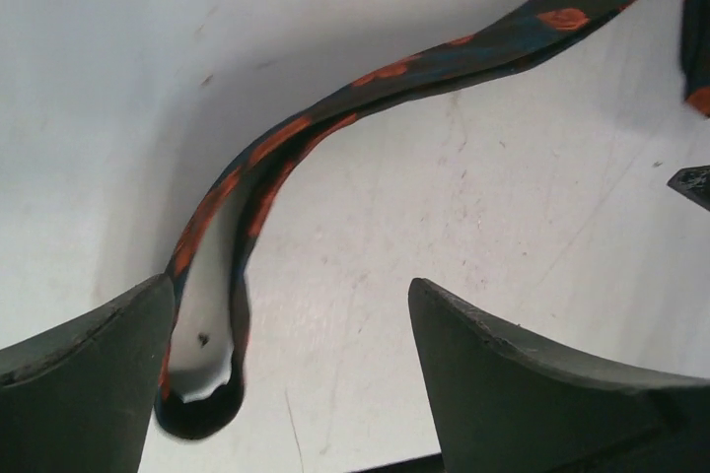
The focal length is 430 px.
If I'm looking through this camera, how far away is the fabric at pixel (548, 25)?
8.8 inches

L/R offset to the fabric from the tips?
5.4 inches to the right

